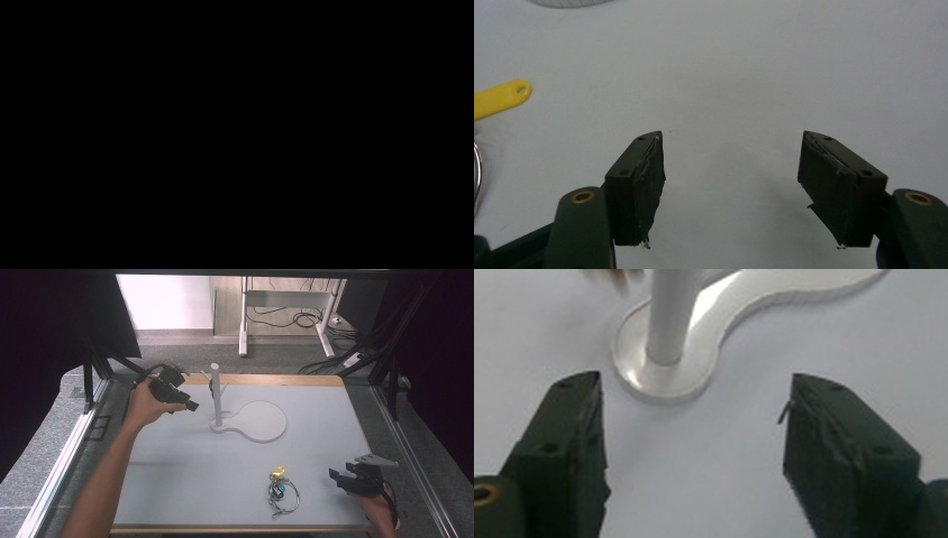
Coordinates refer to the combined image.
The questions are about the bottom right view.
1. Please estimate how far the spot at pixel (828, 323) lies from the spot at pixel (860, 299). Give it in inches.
1.1 inches.
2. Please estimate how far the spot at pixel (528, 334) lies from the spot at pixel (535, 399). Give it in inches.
1.5 inches.
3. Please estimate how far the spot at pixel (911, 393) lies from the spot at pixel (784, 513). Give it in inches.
4.2 inches.
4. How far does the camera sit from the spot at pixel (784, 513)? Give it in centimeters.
27.7 centimeters.
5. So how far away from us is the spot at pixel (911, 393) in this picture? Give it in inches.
12.1 inches.
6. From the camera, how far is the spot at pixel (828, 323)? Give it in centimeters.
31.1 centimeters.
